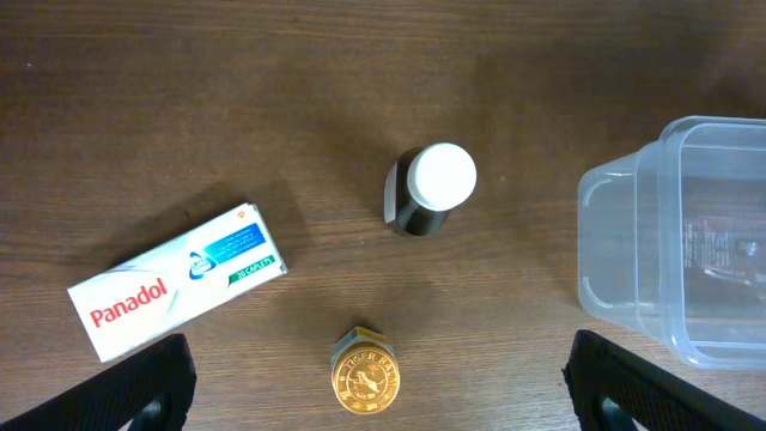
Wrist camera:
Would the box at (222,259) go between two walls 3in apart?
yes
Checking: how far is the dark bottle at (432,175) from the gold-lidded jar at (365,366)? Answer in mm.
Close to 121mm.
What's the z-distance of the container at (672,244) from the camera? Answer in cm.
The depth is 20.7cm.
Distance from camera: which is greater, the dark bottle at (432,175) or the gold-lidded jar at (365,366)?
My answer is the gold-lidded jar.
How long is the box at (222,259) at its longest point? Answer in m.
Maybe 0.122m.
